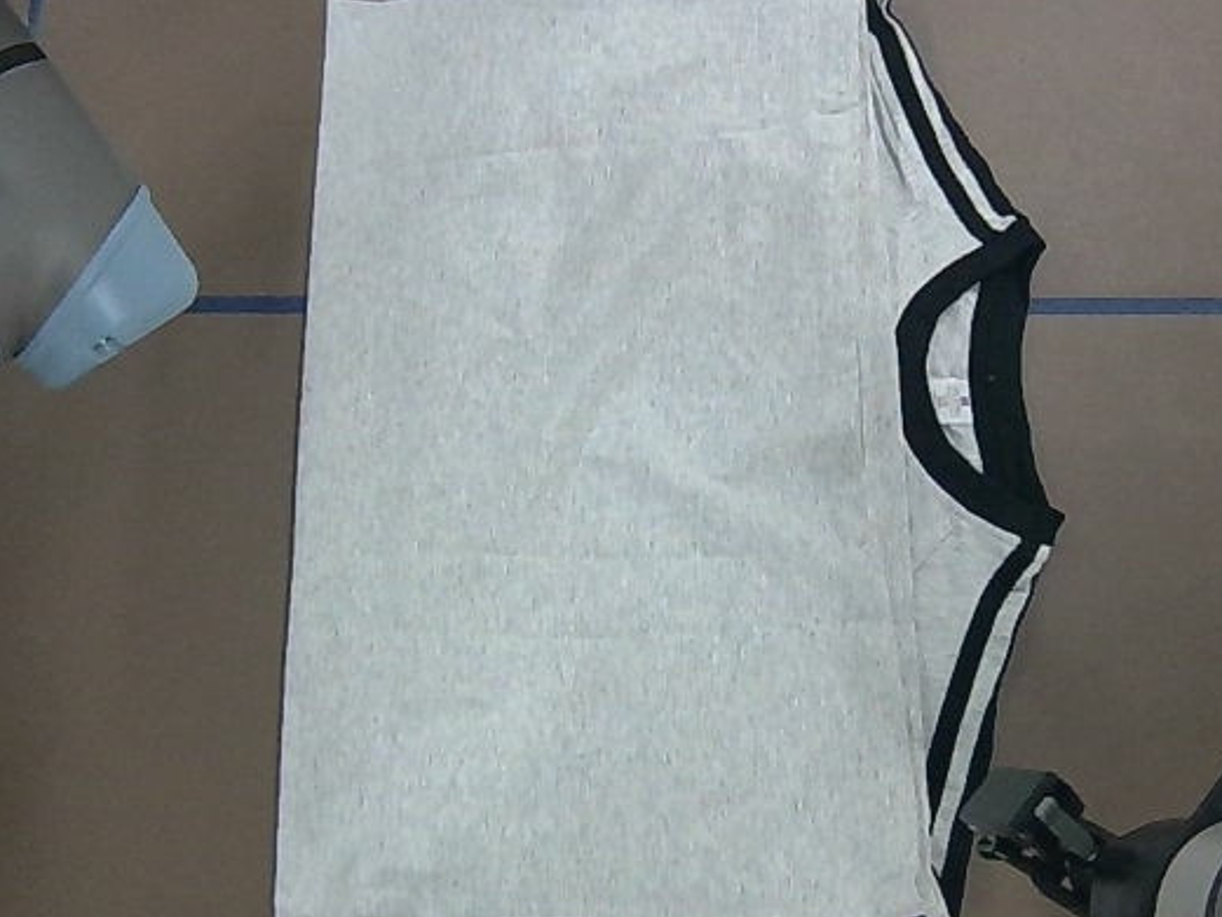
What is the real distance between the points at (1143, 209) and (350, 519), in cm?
46.9
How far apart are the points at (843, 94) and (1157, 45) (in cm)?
19.8
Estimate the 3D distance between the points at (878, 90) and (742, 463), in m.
0.241
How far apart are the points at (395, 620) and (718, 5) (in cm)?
39.8
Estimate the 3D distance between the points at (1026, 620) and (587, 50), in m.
0.405
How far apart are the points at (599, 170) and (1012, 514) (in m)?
0.303
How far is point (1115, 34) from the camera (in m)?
0.971
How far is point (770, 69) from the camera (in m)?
0.936
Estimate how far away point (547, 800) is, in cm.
79.0
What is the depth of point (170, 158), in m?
0.930
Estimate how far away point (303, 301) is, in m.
0.892
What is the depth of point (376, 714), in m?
0.815
